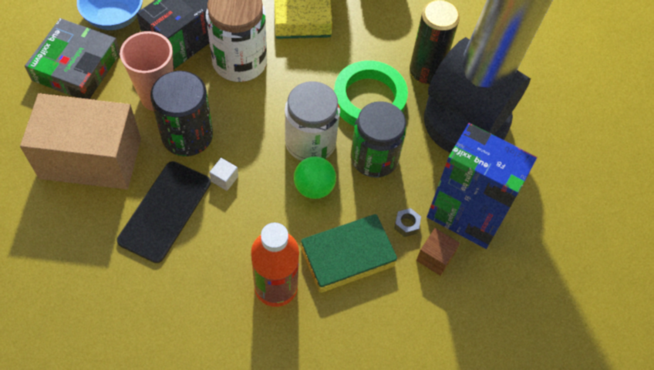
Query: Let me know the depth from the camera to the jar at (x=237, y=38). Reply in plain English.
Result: In camera coordinates, the jar at (x=237, y=38) has a depth of 1.071 meters.
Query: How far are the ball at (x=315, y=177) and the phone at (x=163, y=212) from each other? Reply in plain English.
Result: The distance from the ball at (x=315, y=177) to the phone at (x=163, y=212) is 0.211 meters.
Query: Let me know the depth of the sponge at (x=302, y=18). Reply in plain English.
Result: The range from the camera to the sponge at (x=302, y=18) is 1.185 meters.
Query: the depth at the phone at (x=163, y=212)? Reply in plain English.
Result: Along the camera's viewing axis, the phone at (x=163, y=212) is 1.051 meters out.
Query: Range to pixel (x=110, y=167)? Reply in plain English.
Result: The range from the camera to pixel (x=110, y=167) is 1.021 meters.
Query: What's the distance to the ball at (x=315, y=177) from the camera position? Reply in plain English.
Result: The distance between the lens and the ball at (x=315, y=177) is 1.034 meters.
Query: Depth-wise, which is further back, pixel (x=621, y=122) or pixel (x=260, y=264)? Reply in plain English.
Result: Of the pair pixel (x=621, y=122) and pixel (x=260, y=264), the one farther out is pixel (x=621, y=122).
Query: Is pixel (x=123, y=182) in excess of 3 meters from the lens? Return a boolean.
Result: false
